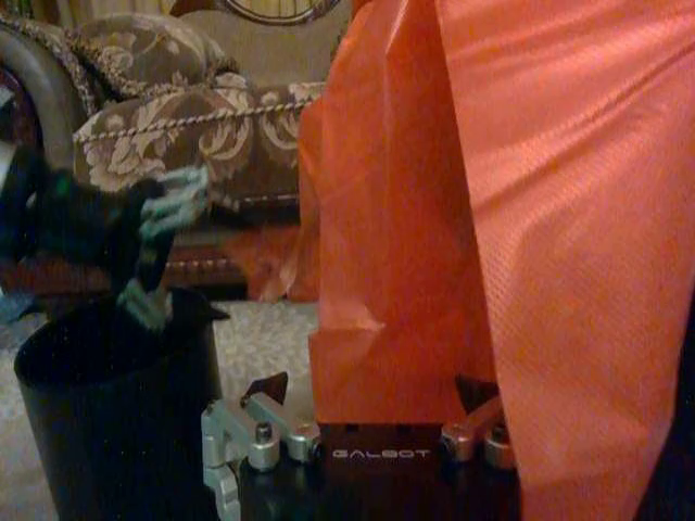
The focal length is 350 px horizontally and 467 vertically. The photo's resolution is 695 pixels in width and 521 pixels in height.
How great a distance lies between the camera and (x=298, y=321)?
3.309 feet

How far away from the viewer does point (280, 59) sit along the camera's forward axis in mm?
1633

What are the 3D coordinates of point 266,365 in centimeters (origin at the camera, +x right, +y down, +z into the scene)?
(-20.8, 18.1, 86.2)

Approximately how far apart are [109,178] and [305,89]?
511 mm

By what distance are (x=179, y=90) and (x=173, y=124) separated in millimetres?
105

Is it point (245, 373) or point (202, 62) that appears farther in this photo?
point (202, 62)

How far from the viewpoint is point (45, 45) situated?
872 millimetres

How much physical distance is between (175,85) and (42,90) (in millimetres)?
302

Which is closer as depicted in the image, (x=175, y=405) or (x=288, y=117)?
(x=175, y=405)

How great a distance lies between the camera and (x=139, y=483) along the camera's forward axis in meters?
0.41

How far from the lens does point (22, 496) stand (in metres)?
0.60

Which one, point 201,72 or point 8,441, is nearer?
point 8,441

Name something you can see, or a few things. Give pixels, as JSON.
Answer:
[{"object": "garbage bag", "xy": [489, 217]}]

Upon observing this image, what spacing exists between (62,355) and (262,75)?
136.9 centimetres

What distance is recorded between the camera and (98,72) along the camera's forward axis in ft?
3.04

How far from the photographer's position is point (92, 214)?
0.28 metres

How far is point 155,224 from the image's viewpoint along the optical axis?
0.30 meters

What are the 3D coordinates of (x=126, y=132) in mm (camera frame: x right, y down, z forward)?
(-548, -244, 852)
